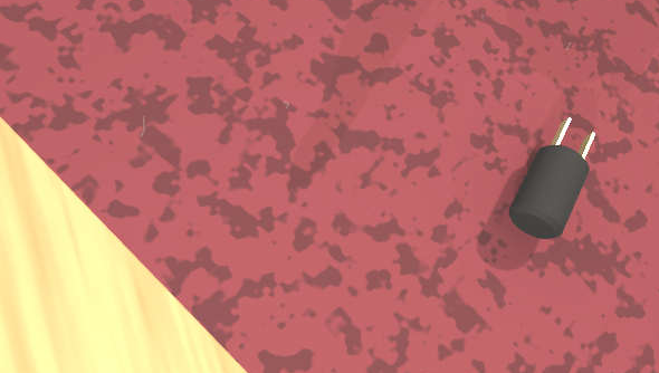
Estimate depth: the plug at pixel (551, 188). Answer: The camera is separated from the plug at pixel (551, 188) by 21.6 centimetres.
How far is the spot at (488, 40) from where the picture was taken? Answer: As far as I can tell, the spot at (488, 40) is 26.2 centimetres from the camera.
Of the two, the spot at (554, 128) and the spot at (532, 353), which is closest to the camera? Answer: For the spot at (554, 128) versus the spot at (532, 353), closer to the camera is the spot at (532, 353).
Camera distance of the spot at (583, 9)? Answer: Measured from the camera, the spot at (583, 9) is 27.7 centimetres away.
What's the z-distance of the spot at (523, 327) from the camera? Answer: Measured from the camera, the spot at (523, 327) is 21.9 centimetres away.
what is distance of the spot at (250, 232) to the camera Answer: The spot at (250, 232) appears at a camera distance of 21.5 centimetres.
